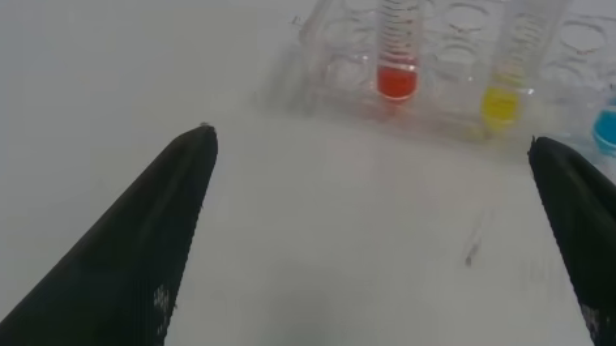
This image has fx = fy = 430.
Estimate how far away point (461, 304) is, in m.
0.247
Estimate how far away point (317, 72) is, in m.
0.363
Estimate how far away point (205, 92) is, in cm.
35.6
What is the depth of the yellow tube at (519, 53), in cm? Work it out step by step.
True span ≈ 2.9 cm
Endpoints: (498, 44), (541, 63)
Span in the image = √((541 - 498)² + (63 - 44)²) = 47 px
Distance from the camera = focal length × true span / span in the image = 430 × 2.9 / 47 = 26.5 cm
